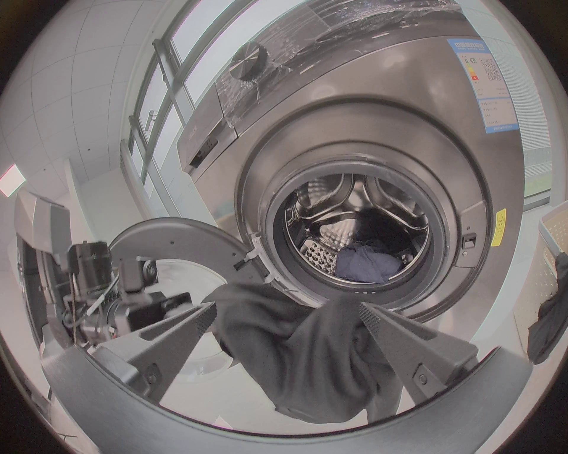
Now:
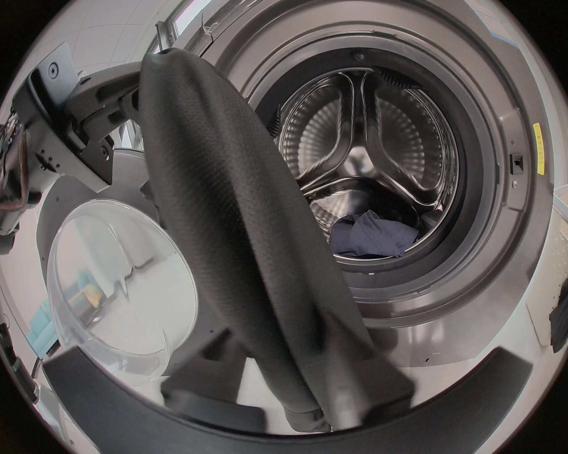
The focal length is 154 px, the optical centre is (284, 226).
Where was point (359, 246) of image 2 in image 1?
[356, 275]
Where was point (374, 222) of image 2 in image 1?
[368, 256]
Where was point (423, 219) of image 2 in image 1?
[413, 243]
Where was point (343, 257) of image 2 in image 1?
[345, 281]
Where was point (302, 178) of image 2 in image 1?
[312, 207]
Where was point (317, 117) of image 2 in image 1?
hidden
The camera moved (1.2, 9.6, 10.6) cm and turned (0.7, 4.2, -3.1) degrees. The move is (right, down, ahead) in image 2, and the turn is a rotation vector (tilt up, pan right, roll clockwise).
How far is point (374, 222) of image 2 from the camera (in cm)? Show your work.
Same point in image 1: (368, 256)
Lens distortion: too large to triangulate
Depth by eye ≈ 26.3 cm
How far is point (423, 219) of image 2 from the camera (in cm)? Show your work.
Same point in image 1: (413, 243)
Lens distortion: too large to triangulate
Depth by eye ≈ 29.9 cm
